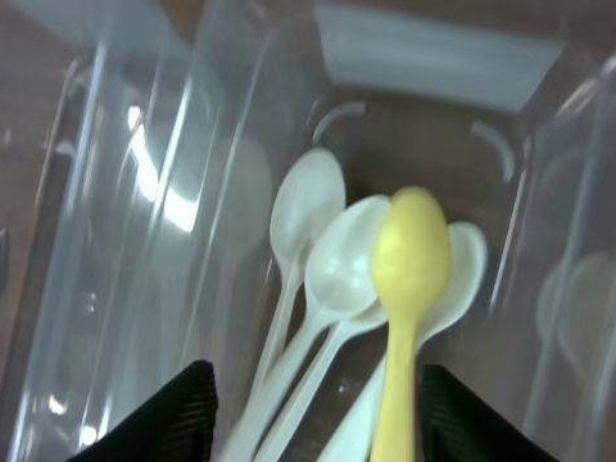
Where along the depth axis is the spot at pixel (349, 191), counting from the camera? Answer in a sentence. That's 217 millimetres.
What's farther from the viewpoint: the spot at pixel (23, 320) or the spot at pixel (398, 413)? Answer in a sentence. The spot at pixel (23, 320) is further away.
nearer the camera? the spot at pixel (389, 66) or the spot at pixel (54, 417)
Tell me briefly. the spot at pixel (389, 66)
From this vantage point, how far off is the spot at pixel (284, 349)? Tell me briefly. Roughly 218 millimetres from the viewpoint.
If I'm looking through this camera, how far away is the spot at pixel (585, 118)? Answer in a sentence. The camera is 193 millimetres from the spot at pixel (585, 118).
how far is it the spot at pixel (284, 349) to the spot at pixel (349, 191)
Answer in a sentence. They're about 89 millimetres apart.
